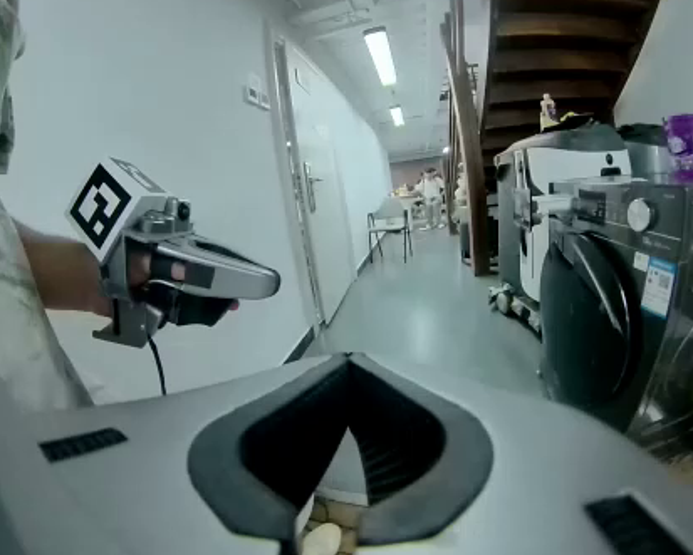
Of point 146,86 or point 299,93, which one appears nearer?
point 146,86

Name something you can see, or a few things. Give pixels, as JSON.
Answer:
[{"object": "dark washing machine", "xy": [640, 302]}]

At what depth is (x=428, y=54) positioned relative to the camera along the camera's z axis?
2250mm

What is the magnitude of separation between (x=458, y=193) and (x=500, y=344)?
1.767 metres

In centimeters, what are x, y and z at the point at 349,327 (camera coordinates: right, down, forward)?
(2.4, 36.0, 181.6)

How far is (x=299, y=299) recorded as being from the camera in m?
1.613

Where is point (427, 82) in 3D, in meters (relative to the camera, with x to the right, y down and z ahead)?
(1.211, -2.847, 2.975)

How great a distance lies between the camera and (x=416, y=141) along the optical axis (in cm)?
376.8

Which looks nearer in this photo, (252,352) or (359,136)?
(252,352)

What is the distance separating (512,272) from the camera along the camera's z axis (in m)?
1.339

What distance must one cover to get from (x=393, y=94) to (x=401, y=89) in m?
0.157

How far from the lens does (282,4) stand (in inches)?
48.38

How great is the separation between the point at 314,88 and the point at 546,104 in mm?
1746

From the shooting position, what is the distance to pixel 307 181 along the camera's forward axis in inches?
63.94

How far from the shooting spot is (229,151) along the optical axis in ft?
3.264

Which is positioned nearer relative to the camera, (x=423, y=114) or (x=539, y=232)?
(x=539, y=232)

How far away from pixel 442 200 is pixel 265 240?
346.3cm

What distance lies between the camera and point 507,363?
1138 mm
